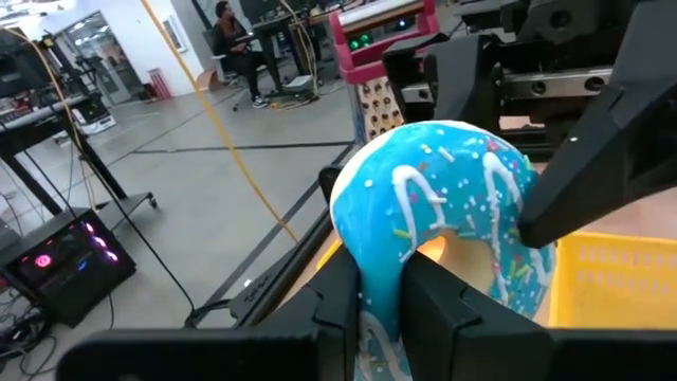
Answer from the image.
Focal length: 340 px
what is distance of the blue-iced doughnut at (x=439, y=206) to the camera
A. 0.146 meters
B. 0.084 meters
B. 0.084 meters
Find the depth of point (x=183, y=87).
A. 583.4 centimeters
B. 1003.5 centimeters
A. 583.4 centimeters
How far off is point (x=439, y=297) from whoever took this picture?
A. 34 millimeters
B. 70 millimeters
B. 70 millimeters
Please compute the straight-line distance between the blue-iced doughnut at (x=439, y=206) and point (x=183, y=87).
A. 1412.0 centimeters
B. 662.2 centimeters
B. 662.2 centimeters
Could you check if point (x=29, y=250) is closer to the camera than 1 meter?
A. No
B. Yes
A. No
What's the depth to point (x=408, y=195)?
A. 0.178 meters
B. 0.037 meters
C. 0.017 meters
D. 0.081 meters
D. 0.081 meters
